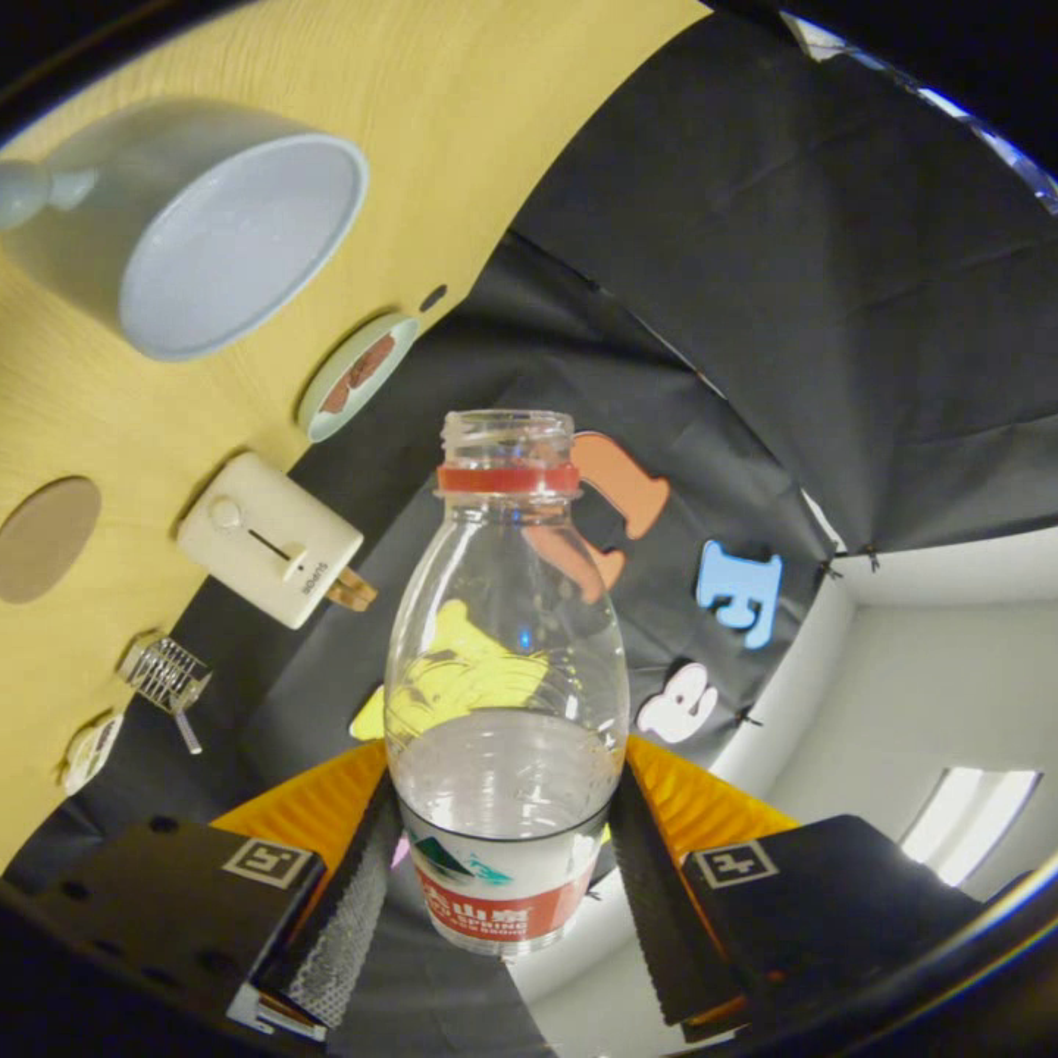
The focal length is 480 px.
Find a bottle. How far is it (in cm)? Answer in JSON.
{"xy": [503, 681], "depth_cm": 9.4}
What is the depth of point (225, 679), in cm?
67.9
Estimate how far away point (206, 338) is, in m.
0.10
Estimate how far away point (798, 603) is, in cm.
128.3
